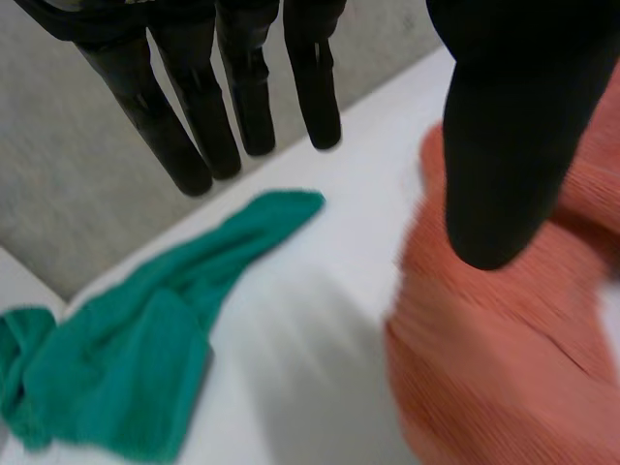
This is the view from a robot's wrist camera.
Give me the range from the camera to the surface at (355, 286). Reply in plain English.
The z-distance from the camera to the surface at (355, 286) is 0.288 meters.

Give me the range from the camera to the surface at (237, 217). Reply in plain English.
The z-distance from the camera to the surface at (237, 217) is 0.401 meters.

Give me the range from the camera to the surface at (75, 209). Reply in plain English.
The z-distance from the camera to the surface at (75, 209) is 0.595 meters.

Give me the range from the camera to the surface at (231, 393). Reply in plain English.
The z-distance from the camera to the surface at (231, 393) is 0.264 meters.

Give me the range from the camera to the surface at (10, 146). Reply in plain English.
The z-distance from the camera to the surface at (10, 146) is 0.529 meters.

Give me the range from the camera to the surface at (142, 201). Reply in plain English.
The z-distance from the camera to the surface at (142, 201) is 0.627 meters.

